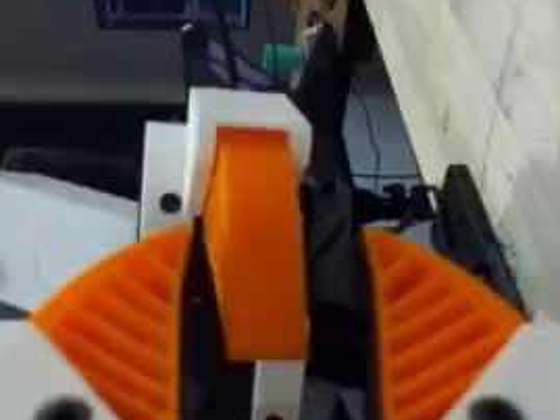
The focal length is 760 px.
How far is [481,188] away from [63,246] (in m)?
0.283

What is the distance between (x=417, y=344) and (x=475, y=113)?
398mm

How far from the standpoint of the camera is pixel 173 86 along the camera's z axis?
3129 mm

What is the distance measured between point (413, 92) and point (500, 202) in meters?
0.234

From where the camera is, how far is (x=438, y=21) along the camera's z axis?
1.948 ft

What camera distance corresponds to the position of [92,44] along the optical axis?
3.035 m

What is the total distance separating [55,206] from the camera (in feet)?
1.042

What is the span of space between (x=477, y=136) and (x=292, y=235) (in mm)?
341

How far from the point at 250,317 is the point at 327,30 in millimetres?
1377

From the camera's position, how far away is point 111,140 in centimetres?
311.3

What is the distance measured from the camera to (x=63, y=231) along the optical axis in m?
0.317

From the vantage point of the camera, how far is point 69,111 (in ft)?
10.032

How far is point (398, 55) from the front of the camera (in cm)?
72.3

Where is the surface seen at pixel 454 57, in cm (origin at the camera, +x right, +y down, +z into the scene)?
(12.5, -11.0, 55.2)

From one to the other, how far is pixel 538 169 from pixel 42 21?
287.6 centimetres

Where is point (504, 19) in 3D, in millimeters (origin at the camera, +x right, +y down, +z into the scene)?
(135, -115, 461)

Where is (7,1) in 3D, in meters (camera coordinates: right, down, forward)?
(-1.063, -0.816, 2.932)

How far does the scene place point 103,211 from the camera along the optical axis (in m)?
0.310
